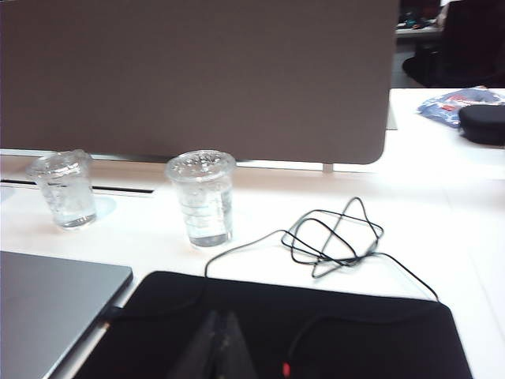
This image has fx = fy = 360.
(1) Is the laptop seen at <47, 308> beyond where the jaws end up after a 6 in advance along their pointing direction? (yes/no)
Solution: Yes
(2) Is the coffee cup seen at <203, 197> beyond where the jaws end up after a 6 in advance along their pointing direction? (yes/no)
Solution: Yes
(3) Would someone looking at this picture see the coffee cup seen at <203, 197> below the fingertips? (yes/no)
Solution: No.
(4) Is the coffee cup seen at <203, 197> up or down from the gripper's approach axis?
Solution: The gripper should go down.
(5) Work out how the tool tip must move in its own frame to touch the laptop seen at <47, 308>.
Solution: Move 23.2 cm to the left, 24.6 cm down and 20.9 cm forward.
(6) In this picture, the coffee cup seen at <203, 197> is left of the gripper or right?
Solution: My answer: left.
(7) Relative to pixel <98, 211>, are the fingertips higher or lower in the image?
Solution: In the image, the fingertips appear lower than pixel <98, 211>.
